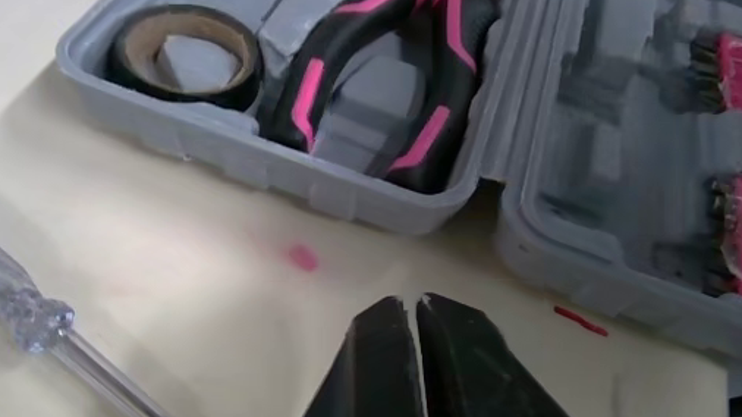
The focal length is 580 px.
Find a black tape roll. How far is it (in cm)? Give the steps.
Pixel: (140, 40)
Opposite edges: (112, 44), (261, 63)
Apparent size = √((261 − 112)² + (63 − 44)²) = 150 px
Real size ≈ 4.2 cm
Distance = focal length × real size ÷ apparent size = 580 × 4.2 ÷ 150 = 16.2 cm
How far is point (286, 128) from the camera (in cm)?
15.2
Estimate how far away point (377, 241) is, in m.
0.16
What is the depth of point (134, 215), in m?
0.15
